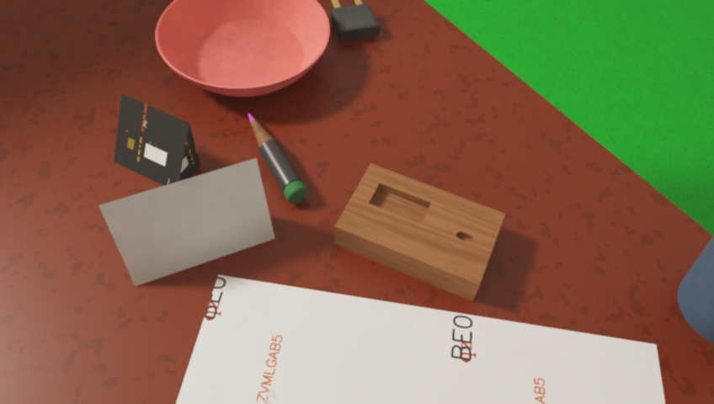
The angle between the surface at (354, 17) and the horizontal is 0 degrees.
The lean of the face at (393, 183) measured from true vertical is 89 degrees.
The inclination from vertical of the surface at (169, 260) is 19 degrees.
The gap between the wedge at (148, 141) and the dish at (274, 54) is 4.9 centimetres.
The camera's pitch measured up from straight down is 35 degrees.
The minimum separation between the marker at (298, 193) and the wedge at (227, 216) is 1.8 centimetres.
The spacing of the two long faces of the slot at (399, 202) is 2.0 centimetres.
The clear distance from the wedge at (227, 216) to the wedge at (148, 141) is 4.4 centimetres.
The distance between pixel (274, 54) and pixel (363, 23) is 8.8 centimetres.
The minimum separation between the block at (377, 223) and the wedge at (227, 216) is 4.3 centimetres.
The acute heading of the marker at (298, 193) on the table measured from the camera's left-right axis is 61 degrees.
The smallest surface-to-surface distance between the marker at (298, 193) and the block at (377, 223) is 3.5 centimetres.
